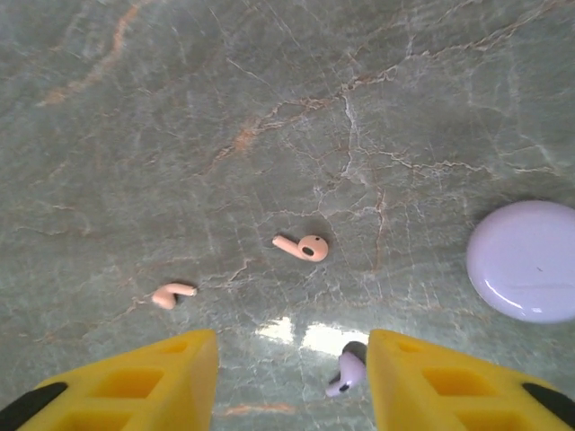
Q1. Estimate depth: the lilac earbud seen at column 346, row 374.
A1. About 0.185 m

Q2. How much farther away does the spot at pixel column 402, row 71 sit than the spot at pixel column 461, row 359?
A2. About 0.089 m

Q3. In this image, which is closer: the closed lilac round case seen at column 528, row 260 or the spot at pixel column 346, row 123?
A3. The closed lilac round case seen at column 528, row 260

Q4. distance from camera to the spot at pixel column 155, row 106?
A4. About 0.222 m

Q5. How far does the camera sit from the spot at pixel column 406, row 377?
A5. About 0.065 m

